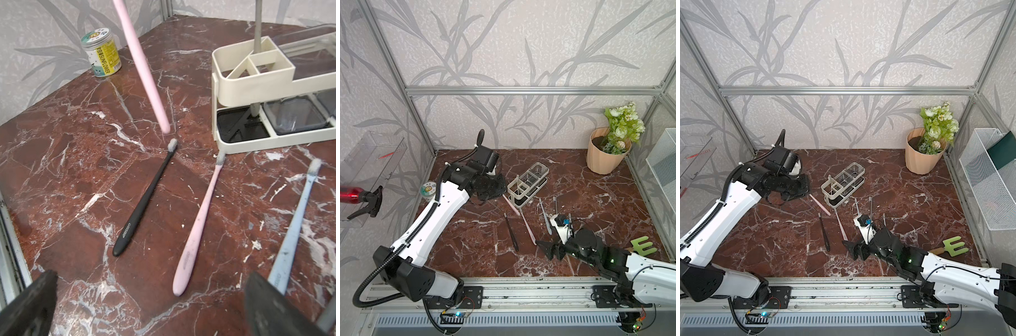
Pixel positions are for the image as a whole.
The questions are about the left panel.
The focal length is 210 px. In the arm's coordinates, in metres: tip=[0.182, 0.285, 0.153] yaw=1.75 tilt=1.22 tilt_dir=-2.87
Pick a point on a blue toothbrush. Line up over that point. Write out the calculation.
Blue toothbrush: at (297, 224)
Going straight down, the gripper lands at: (187, 324)
Error right in the picture ≈ 0.129 m
Error up in the picture ≈ 0.078 m
Picture right, in the arm's axes = (cos(yaw), sin(yaw)) = (cos(1.75), sin(1.75)) = (-0.178, 0.984)
Picture up, in the arm's axes = (-sin(yaw), cos(yaw)) = (-0.984, -0.178)
Move = error right × picture right + error up × picture up = 0.129 × (-0.178, 0.984) + 0.078 × (-0.984, -0.178) = (-0.100, 0.113) m
New position = tip + move = (0.182, 0.285) + (-0.100, 0.113) = (0.082, 0.398) m
Length of the move = √((-0.100)² + 0.113²) = 0.151 m
Lined up already (within 0.02 m)? 0.151 ≥ 0.02, so no
